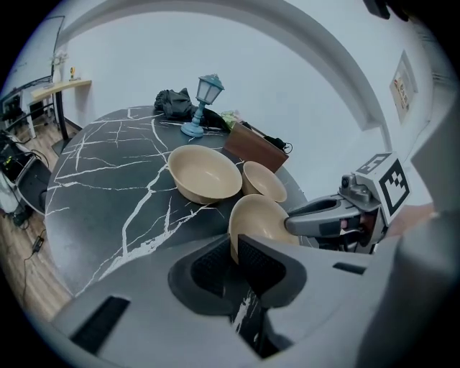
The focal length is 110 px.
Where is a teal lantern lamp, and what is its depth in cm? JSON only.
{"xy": [210, 87], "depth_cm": 22.0}
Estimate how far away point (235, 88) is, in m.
0.492
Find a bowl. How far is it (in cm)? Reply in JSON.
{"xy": [205, 177], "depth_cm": 19.9}
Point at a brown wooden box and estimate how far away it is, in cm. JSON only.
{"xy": [245, 144], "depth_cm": 32.5}
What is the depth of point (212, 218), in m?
0.159
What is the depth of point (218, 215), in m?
0.167
